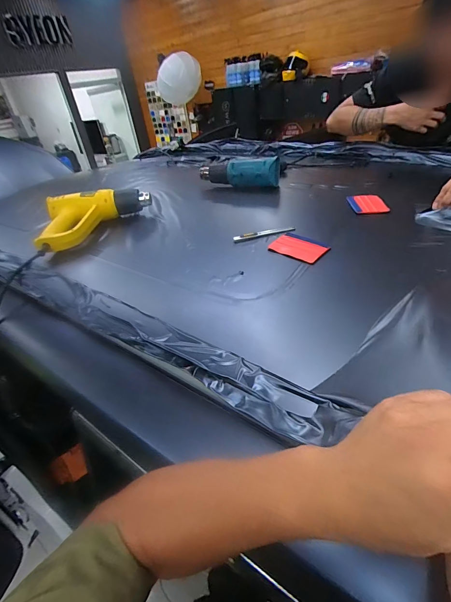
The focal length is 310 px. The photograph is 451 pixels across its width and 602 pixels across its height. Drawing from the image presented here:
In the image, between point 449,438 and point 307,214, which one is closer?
point 449,438

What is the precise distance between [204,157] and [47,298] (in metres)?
1.049

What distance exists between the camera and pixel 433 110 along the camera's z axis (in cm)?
93.6

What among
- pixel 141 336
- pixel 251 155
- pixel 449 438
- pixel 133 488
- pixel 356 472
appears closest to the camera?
pixel 449 438

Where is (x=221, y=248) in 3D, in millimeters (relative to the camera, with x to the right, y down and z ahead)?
(-7, -109, 648)

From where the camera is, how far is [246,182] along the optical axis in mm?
902

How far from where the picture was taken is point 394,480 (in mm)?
174

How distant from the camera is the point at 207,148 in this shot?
155.1cm

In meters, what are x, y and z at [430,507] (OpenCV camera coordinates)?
(0.105, 0.105, 0.160)

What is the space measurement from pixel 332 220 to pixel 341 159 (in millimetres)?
634

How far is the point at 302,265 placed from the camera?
0.560 meters

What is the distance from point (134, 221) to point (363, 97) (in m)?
0.890

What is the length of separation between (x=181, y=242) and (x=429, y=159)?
3.021 feet

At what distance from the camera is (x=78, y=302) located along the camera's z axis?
0.534 m

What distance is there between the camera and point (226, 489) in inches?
9.93

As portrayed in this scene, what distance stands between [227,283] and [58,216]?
0.518 m

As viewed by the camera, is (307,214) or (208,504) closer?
(208,504)

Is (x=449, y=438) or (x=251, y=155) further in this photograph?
(x=251, y=155)

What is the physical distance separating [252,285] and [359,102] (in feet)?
3.099

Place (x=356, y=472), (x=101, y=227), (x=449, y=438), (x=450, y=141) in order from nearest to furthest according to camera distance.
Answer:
(x=449, y=438) → (x=356, y=472) → (x=101, y=227) → (x=450, y=141)

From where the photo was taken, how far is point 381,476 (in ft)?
0.592

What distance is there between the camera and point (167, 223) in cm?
79.4

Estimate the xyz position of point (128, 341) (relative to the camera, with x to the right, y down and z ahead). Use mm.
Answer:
(-139, 58, 450)
